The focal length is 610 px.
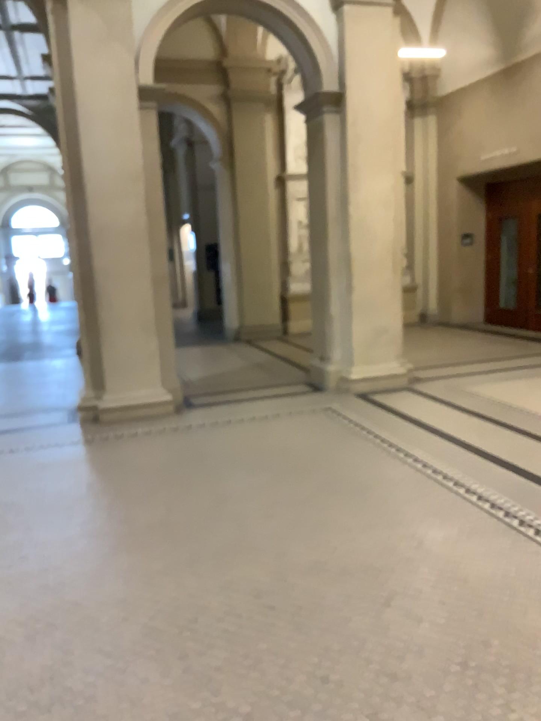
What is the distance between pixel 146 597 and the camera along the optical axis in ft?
9.28

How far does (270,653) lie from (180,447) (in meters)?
2.68

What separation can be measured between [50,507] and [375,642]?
2.34 m

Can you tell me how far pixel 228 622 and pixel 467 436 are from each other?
2884 millimetres

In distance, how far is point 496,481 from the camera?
3973 millimetres

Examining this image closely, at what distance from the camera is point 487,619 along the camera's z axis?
255 cm

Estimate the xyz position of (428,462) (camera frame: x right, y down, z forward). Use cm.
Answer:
(114, 79, 439)

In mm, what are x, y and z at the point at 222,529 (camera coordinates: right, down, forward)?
(-267, 1012, 3496)

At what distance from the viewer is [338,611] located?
8.73ft

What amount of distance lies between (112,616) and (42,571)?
0.62 m

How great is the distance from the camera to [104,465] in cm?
464

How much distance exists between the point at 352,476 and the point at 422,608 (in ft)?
5.21

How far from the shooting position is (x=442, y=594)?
9.02ft

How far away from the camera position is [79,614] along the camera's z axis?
2719 mm

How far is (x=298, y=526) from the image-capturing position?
3494 millimetres

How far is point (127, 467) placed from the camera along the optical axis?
456 centimetres

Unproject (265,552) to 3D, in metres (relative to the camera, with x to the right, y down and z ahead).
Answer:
(-0.02, 1.05, 3.22)
